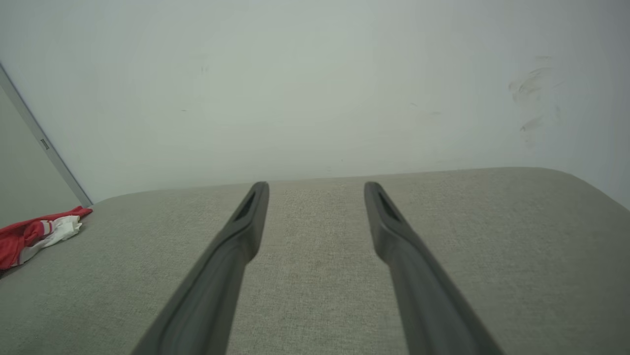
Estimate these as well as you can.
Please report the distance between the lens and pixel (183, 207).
Pixel (183, 207) sits about 49.1 centimetres away.

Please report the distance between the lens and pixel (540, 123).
Pixel (540, 123) sits about 52.2 centimetres away.

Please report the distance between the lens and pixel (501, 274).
Pixel (501, 274) sits about 24.7 centimetres away.

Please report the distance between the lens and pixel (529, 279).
Pixel (529, 279) sits about 23.8 centimetres away.

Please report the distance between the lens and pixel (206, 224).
Pixel (206, 224) sits about 41.3 centimetres away.

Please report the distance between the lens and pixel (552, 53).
Pixel (552, 53) sits about 45.9 centimetres away.

